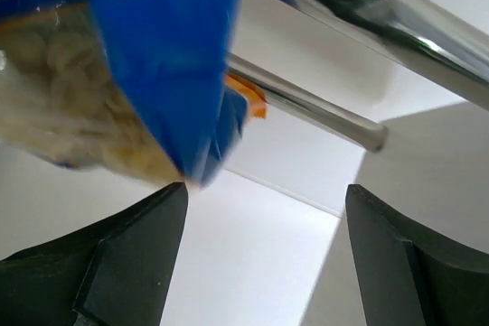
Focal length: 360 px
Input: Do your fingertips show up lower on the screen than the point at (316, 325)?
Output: no
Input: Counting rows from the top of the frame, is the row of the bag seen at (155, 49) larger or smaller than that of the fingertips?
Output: smaller
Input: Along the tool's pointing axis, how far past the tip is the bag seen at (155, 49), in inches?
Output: 0.4
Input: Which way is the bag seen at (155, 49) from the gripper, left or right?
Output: left
